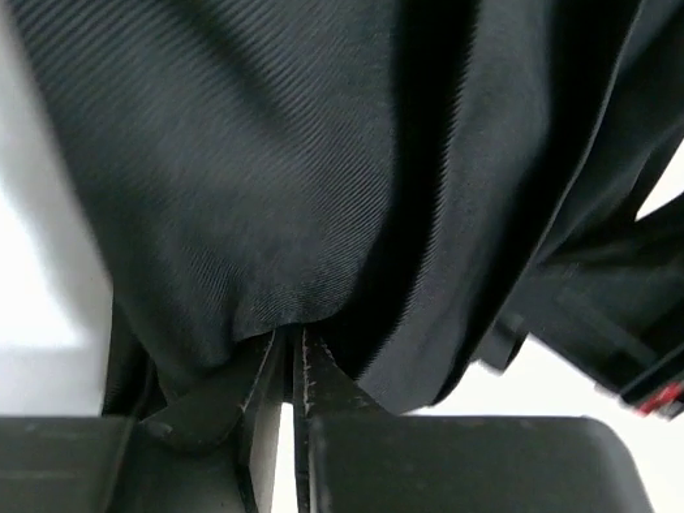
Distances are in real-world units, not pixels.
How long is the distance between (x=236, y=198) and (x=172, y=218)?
0.047 feet

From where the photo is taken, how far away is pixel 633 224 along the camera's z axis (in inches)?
9.51

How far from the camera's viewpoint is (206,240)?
0.355 feet

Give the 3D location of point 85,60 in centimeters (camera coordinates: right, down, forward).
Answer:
(-4.1, -3.2, 8.0)

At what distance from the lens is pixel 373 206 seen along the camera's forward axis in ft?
0.444

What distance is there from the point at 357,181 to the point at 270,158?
27 mm

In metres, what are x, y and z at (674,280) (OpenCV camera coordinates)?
(0.139, 0.010, 0.223)

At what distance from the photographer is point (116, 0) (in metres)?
0.079

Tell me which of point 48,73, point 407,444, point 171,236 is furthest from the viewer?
point 171,236

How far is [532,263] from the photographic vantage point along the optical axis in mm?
226

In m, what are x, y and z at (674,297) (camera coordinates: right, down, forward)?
(0.142, 0.018, 0.227)

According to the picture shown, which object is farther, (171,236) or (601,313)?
(601,313)

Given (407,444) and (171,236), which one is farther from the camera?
(171,236)

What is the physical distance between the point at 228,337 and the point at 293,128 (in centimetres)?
5.1

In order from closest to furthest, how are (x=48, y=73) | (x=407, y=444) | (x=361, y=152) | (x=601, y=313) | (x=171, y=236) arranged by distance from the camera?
1. (x=407, y=444)
2. (x=48, y=73)
3. (x=171, y=236)
4. (x=361, y=152)
5. (x=601, y=313)

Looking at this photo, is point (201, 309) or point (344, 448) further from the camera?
point (201, 309)

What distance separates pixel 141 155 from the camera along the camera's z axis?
0.298ft

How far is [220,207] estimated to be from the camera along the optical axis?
4.19 inches

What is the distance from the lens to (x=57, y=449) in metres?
0.032

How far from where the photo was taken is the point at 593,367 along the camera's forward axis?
0.241 metres

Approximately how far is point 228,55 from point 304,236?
4.7cm

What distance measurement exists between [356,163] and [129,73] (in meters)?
0.057
